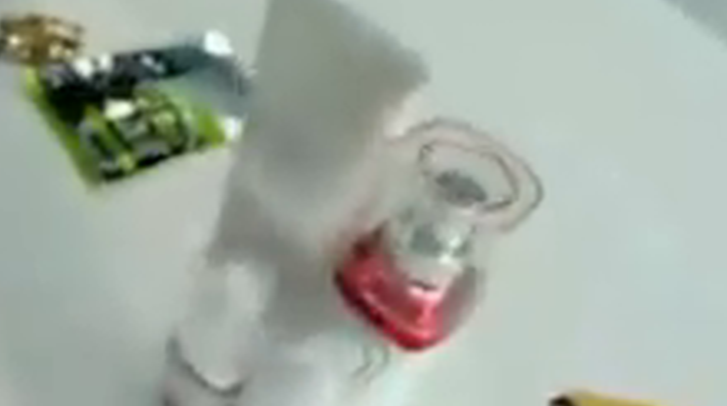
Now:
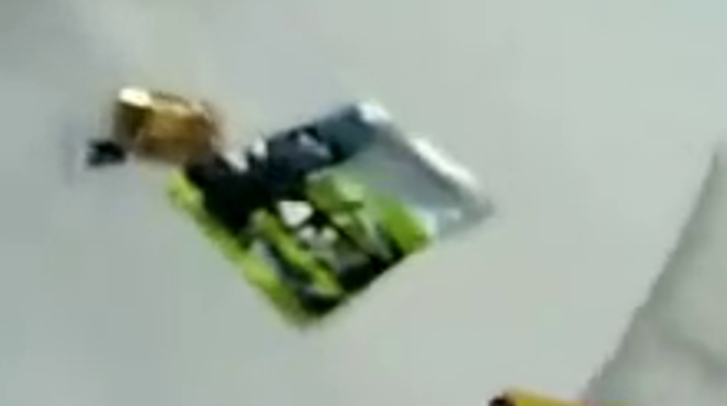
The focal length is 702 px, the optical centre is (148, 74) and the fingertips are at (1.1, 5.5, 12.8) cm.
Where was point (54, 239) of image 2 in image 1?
out of view
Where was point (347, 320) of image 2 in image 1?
[135, 188]
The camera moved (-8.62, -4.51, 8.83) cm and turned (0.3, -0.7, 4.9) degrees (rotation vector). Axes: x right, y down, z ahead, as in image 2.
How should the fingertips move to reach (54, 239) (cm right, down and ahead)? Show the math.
Match in image 1: out of view, so can't triangulate
Depth ~ 33.1 cm
Right of the camera ~ -4.6 cm
Down from the camera ~ 8.0 cm
Offset = (right, down, depth) - fingertips = (-4.6, 8.0, 33.1) - (1.1, 5.5, 12.8) = (-5.7, 2.5, 20.3) cm
Between the fingers? no
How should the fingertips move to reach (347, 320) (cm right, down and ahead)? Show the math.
Match in image 1: (135, 188)
Lens distortion: too large to triangulate
Depth ~ 29.6 cm
Right of the camera ~ 9.0 cm
Down from the camera ~ 11.2 cm
Offset = (right, down, depth) - fingertips = (9.0, 11.2, 29.6) - (1.1, 5.5, 12.8) = (7.9, 5.7, 16.8) cm
Between the fingers? no
